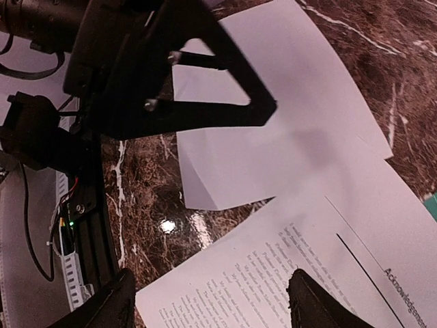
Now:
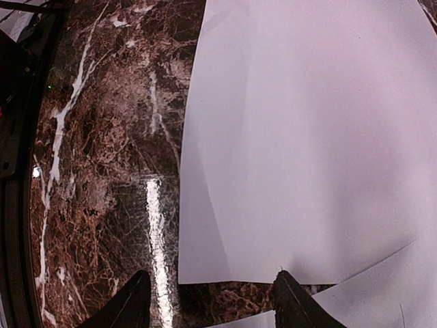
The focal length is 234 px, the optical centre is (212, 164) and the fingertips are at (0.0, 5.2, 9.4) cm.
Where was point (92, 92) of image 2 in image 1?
[131, 150]
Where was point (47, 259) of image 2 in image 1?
[124, 244]
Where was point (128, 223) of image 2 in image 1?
[165, 203]
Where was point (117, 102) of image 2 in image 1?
[146, 150]
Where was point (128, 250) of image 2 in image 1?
[167, 216]
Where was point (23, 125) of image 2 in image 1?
[95, 179]
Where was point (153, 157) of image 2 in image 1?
[170, 168]
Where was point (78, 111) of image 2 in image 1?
[126, 162]
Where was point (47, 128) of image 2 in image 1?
[110, 176]
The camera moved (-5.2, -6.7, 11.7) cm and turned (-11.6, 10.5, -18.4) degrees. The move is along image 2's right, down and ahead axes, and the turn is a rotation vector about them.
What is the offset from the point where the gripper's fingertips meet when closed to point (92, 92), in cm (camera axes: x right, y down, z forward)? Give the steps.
Same point in image 1: (131, 150)
Lens distortion: too large to triangulate
Depth ≈ 15.4 cm
Right of the camera ≈ -9.0 cm
Down from the camera ≈ -5.4 cm
From the fingertips = (right, down, depth) - fingertips = (-9.0, -5.4, 15.4) - (0.0, 5.2, 9.4) = (-9.0, -10.6, 6.0) cm
Is that point where the fingertips would close? no
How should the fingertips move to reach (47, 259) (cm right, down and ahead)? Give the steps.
Same point in image 1: (124, 244)
Lens distortion: too large to triangulate
Depth ≈ 12.8 cm
Right of the camera ≈ -11.7 cm
Down from the camera ≈ 6.7 cm
From the fingertips = (right, down, depth) - fingertips = (-11.7, 6.7, 12.8) - (0.0, 5.2, 9.4) = (-11.7, 1.5, 3.4) cm
Is that point where the fingertips would close? no
